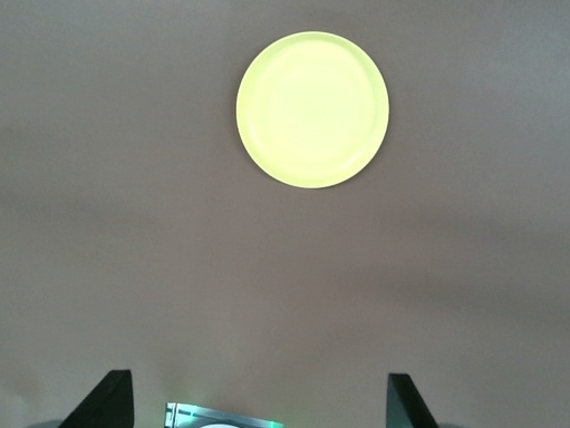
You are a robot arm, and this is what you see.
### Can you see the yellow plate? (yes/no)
Yes.

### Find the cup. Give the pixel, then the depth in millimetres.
No cup in view.

